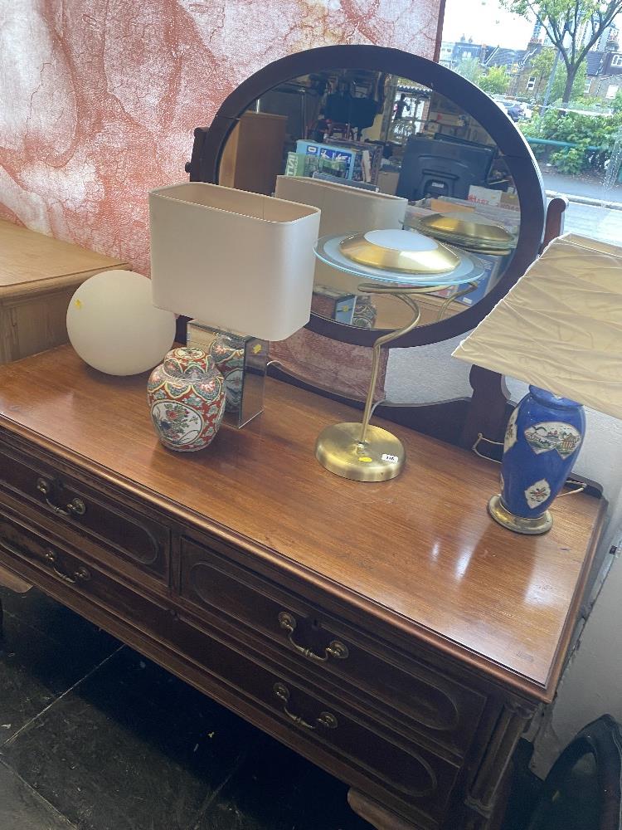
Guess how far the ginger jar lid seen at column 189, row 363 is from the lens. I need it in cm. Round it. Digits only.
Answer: 159
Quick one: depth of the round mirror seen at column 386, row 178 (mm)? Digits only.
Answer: 1603
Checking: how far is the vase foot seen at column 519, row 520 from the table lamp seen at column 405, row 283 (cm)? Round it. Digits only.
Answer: 45
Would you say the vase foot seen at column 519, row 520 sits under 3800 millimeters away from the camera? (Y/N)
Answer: Y.
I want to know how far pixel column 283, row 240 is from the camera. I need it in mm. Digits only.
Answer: 1441
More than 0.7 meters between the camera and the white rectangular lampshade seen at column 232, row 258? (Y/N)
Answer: Y.
